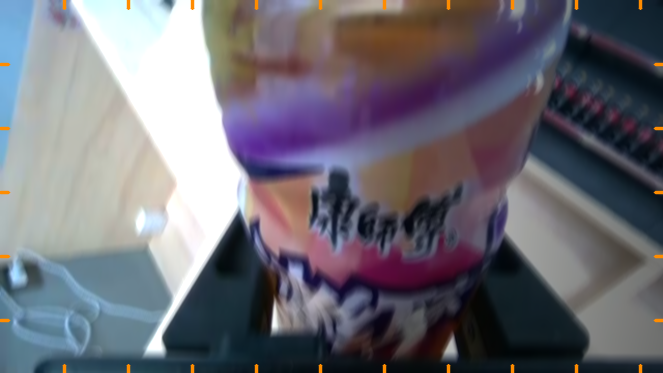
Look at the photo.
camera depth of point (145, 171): 44.7 inches.
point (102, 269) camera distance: 48.2 inches.
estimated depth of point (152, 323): 46.1 inches.
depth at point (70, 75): 33.1 inches.
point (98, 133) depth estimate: 38.0 inches.
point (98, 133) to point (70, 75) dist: 7.0 inches.
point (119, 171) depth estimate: 42.6 inches.
